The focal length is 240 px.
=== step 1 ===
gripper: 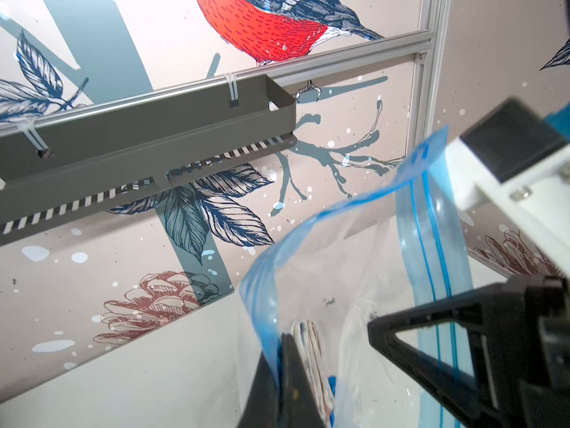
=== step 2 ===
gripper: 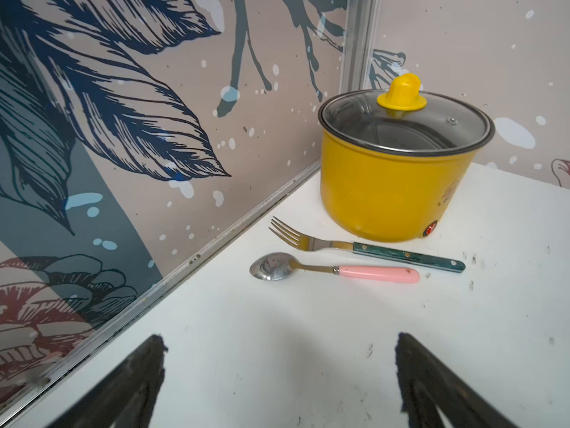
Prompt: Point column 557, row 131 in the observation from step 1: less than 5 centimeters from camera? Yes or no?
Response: no

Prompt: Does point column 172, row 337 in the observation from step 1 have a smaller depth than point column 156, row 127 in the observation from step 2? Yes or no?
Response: no

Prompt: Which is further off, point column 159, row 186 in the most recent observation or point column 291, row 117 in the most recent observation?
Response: point column 291, row 117 in the most recent observation

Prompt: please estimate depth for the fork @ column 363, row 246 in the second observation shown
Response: 28.2 centimeters

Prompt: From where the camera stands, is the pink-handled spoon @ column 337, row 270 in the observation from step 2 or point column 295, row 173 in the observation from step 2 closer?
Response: the pink-handled spoon @ column 337, row 270 in the observation from step 2

